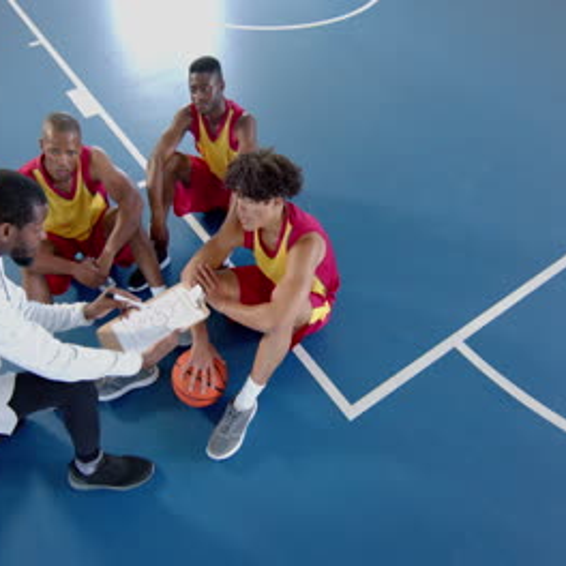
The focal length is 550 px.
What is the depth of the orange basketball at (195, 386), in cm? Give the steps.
Endpoints: (191, 349), (191, 407)
Actual size ≈ 29.0 cm
Size in pixels = 407 - 349 = 58 px
Depth = focal length * actual size / size in pixels = 550 * 29.0 / 58 = 275.0 cm
